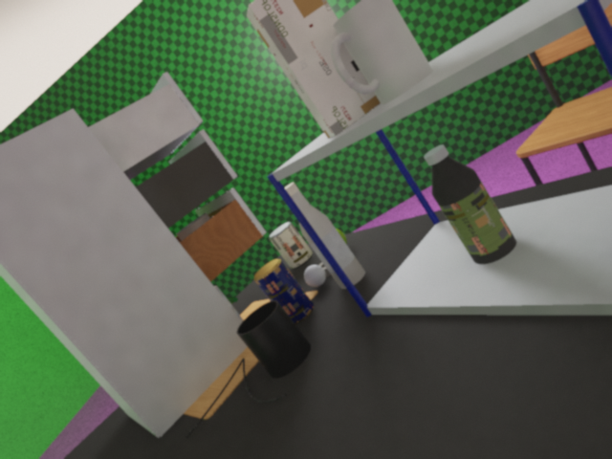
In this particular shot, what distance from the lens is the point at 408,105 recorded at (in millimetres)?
458

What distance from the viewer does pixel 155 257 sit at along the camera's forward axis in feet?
2.932

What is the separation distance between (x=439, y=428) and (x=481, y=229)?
27.6 centimetres

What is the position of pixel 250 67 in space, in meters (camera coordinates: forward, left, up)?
(3.669, 0.447, 1.294)

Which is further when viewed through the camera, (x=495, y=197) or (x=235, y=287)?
(x=235, y=287)

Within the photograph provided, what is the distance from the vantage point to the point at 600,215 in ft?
1.894

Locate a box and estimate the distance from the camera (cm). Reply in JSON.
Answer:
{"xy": [310, 59], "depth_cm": 56.4}

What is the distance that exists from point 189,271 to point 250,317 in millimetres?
191

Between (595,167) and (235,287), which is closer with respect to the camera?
(595,167)

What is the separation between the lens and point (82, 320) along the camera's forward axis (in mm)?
807

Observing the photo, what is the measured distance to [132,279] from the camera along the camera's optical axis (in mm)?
864

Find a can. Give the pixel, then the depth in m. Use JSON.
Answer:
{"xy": [291, 245], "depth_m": 1.222}

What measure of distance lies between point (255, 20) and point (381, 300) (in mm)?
452

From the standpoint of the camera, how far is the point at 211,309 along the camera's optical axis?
36.92 inches

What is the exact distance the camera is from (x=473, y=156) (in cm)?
366.3

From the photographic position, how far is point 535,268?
0.566 metres

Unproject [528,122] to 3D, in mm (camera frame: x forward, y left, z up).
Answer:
(3520, -1702, 816)

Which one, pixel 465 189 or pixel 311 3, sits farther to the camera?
pixel 465 189

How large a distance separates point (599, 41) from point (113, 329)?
81.5 centimetres
